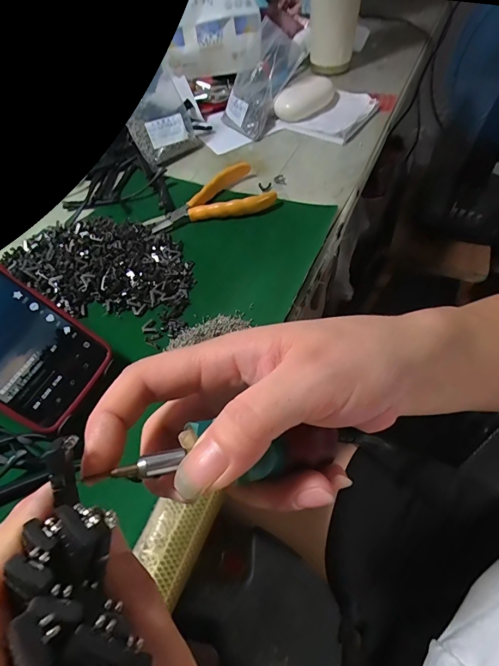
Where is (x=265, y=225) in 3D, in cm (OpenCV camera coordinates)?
(1.7, -11.6, 41.0)

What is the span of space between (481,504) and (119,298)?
402 millimetres

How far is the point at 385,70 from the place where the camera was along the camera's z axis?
0.610 meters

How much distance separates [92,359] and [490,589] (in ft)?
1.099

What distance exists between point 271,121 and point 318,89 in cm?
8.8

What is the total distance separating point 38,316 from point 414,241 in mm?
816

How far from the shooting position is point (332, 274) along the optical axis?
2.839ft

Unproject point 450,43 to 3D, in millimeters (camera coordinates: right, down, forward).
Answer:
(333, -480, 628)

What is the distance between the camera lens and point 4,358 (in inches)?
10.47

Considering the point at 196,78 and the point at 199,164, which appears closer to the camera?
the point at 199,164

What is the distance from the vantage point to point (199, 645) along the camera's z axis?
79.1cm

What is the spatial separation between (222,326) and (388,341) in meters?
0.194

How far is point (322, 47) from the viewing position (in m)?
0.594

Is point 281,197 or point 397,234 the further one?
point 397,234

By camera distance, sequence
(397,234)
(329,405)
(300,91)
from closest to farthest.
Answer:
(329,405) < (300,91) < (397,234)

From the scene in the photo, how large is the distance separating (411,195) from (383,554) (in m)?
0.890

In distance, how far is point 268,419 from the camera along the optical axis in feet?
0.418

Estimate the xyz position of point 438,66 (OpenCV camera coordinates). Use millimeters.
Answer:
(345, -486, 689)

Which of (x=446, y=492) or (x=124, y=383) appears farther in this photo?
(x=446, y=492)

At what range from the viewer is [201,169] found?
485 mm

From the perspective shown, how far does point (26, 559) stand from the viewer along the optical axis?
0.101 metres

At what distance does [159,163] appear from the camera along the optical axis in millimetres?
491

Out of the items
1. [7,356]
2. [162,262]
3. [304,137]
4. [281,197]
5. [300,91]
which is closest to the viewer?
[7,356]
